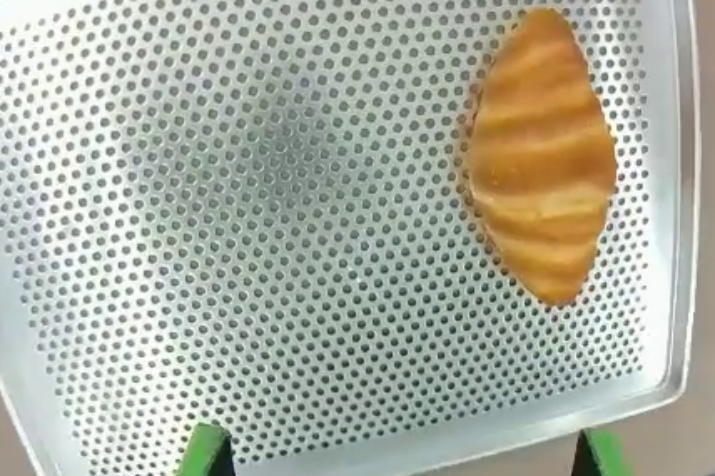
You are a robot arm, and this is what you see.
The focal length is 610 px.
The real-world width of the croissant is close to 7.1 cm.
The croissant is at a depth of 26.0 cm.
